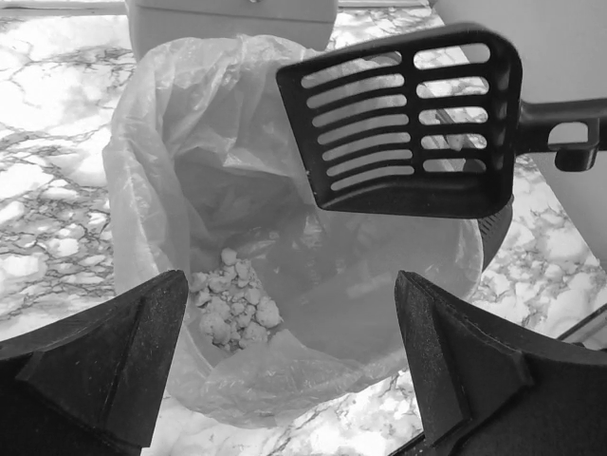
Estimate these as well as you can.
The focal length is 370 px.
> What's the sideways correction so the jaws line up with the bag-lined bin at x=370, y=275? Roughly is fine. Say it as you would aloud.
right by seven centimetres
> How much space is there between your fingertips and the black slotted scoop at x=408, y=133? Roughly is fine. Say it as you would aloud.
eleven centimetres
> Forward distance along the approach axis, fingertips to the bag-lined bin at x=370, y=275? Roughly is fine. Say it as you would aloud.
eleven centimetres
